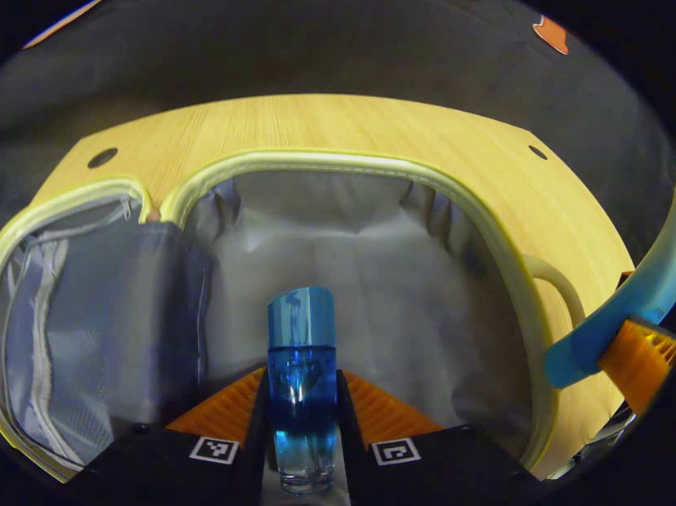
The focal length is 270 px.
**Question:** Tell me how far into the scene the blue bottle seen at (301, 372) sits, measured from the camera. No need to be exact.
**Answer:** 11 cm

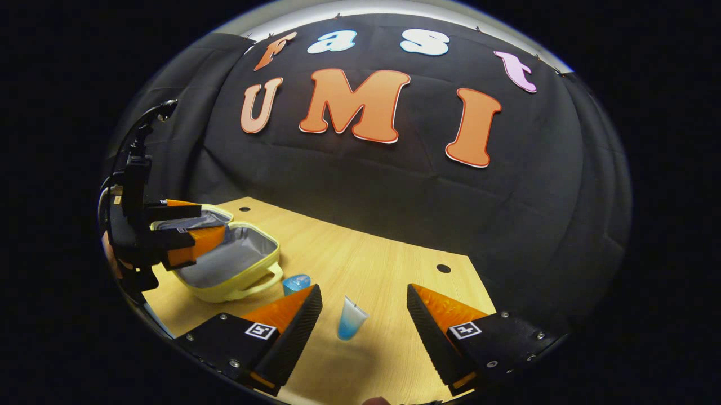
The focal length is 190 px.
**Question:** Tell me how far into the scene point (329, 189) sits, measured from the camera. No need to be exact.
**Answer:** 66 cm

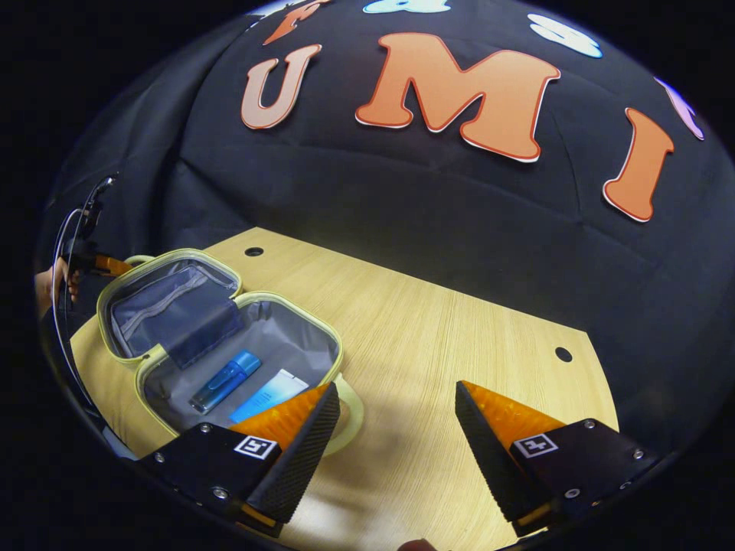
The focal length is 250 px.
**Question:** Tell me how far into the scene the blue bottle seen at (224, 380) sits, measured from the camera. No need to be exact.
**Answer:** 26 cm

